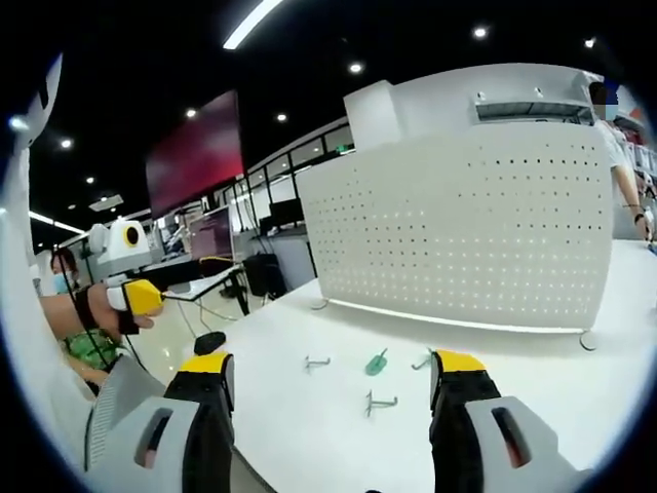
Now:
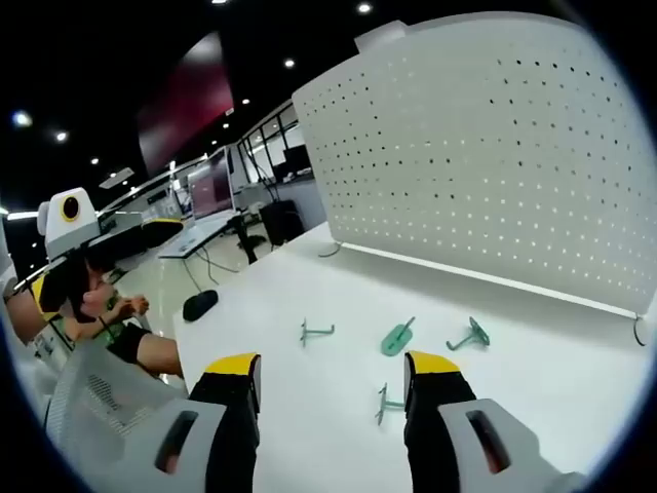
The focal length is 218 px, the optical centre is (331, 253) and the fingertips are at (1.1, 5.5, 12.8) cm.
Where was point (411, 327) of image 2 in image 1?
[385, 356]
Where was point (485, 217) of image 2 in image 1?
[454, 280]
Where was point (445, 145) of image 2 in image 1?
[423, 226]
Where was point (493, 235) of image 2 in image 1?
[460, 292]
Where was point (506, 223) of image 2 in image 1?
[473, 283]
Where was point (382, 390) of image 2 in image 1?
[368, 395]
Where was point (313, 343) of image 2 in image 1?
[315, 370]
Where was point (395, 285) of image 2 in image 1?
[374, 330]
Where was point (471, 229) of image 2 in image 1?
[441, 289]
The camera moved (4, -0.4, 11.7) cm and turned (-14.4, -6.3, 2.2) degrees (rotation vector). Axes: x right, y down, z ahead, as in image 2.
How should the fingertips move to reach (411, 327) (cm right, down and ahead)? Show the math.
In image 1: (385, 356)
Lens distortion: too large to triangulate
Estimated depth ≈ 25.2 cm
Right of the camera ≈ 10.2 cm
Down from the camera ≈ 9.3 cm
Offset = (right, down, depth) - fingertips = (10.2, 9.3, 25.2) - (1.1, 5.5, 12.8) = (9.1, 3.8, 12.4) cm
Between the fingers? no
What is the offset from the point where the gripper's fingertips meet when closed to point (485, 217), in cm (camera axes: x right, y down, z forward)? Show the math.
In image 1: (454, 280)
Lens distortion: too large to triangulate
Estimated depth ≈ 23.8 cm
Right of the camera ≈ 20.8 cm
Down from the camera ≈ -4.9 cm
Offset = (right, down, depth) - fingertips = (20.8, -4.9, 23.8) - (1.1, 5.5, 12.8) = (19.7, -10.4, 11.0) cm
Between the fingers? no
